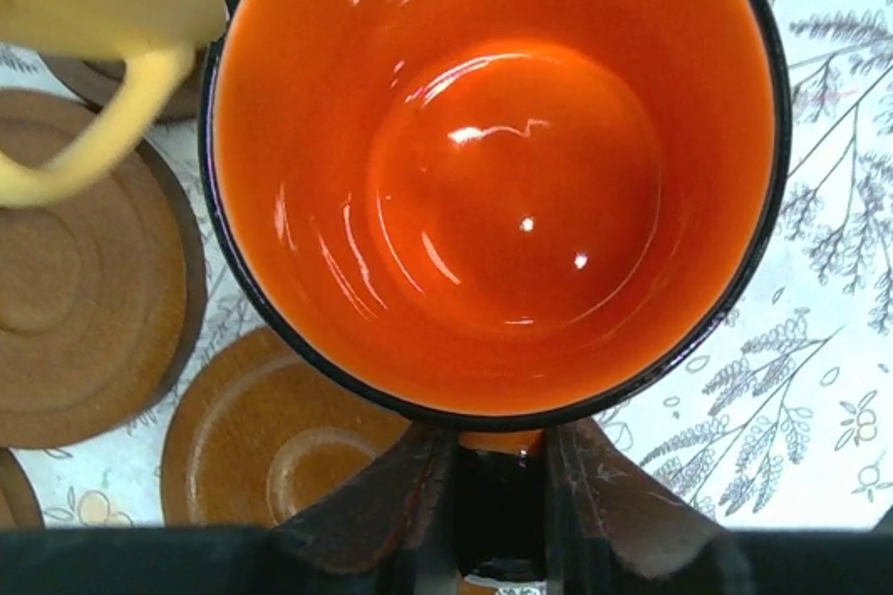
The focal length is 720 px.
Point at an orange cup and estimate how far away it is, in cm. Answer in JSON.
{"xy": [496, 114], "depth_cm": 13.5}
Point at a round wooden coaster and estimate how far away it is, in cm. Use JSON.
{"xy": [32, 312], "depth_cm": 22.0}
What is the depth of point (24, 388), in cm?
22.0
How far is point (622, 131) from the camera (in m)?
0.132
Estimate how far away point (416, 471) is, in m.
0.094
